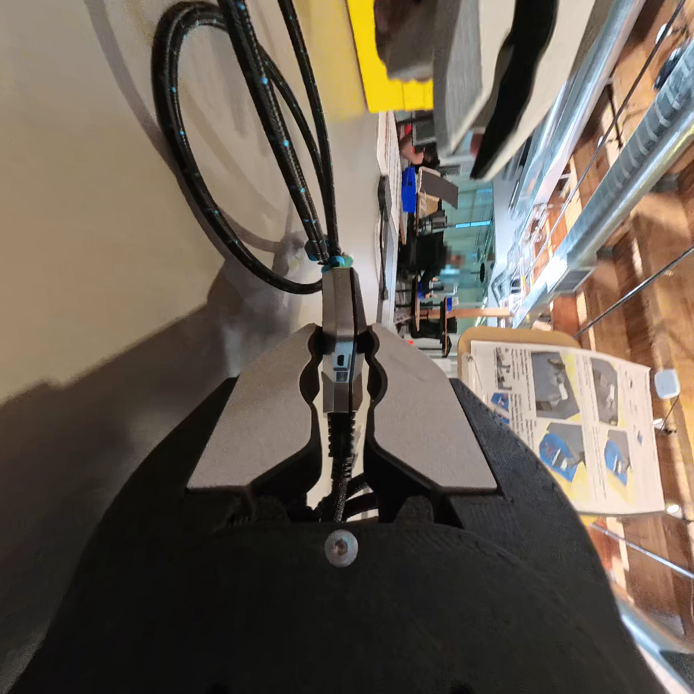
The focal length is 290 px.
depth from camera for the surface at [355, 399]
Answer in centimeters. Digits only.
13.5
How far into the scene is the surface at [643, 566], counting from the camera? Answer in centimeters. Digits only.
321.5
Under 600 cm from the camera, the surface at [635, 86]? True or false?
True.
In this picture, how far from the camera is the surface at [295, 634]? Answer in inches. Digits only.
1.6
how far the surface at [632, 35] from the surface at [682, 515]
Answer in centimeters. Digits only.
569.0
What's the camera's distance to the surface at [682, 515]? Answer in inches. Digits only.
116.5
